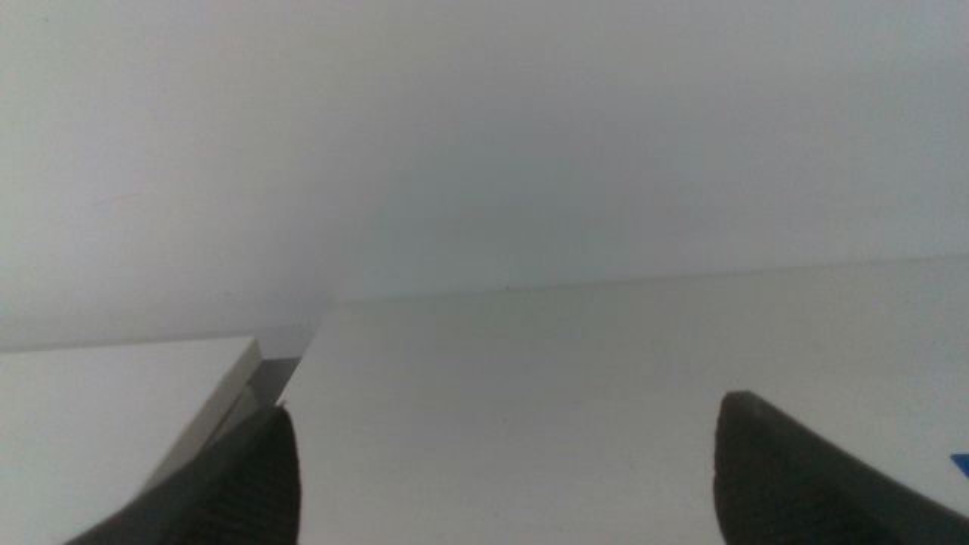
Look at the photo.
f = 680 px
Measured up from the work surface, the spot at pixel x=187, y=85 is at 22.0 cm.
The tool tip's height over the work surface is 19.9 cm.
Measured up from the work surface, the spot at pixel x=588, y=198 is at 8.5 cm.
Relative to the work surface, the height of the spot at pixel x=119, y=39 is 26.3 cm.
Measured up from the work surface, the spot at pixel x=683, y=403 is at 0.0 cm.
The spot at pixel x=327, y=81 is 21.1 cm above the work surface.
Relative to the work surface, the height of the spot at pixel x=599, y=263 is 2.0 cm.
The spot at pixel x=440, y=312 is 0.0 cm above the work surface.
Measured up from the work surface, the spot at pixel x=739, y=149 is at 11.7 cm.
